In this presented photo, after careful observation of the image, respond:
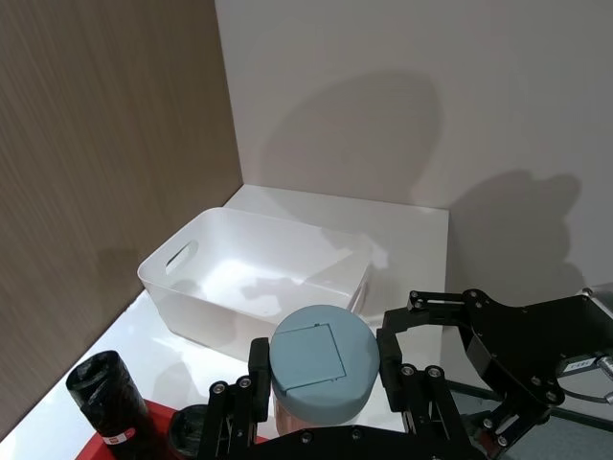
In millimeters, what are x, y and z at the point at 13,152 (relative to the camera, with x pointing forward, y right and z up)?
(421, -332, 81)

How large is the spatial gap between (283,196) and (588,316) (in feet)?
2.293

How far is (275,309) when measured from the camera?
1.998 ft

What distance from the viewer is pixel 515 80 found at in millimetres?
628

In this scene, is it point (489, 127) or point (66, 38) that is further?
point (489, 127)

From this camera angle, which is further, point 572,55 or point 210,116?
point 210,116

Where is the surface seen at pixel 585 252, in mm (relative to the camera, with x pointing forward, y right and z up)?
(749, 556, -55)

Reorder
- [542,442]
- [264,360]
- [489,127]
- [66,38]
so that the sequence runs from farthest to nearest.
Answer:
1. [542,442]
2. [489,127]
3. [66,38]
4. [264,360]

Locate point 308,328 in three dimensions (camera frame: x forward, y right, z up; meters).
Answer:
(0.184, 0.000, -0.050)

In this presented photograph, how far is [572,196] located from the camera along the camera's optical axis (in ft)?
2.297

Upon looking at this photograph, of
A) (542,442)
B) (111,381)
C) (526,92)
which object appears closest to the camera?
(111,381)

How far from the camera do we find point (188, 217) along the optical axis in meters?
0.750

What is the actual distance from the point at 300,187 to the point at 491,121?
1.395 ft

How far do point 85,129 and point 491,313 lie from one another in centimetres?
52.3

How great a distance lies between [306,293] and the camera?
0.630m

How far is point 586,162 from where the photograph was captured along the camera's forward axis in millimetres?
661

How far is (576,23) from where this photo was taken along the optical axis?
0.562 meters

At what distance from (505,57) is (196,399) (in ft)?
2.298

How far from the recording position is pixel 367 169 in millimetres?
812

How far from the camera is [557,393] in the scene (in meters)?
0.211

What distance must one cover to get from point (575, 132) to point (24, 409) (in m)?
0.929

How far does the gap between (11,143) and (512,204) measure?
2.652ft

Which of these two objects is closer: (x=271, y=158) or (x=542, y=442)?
(x=271, y=158)
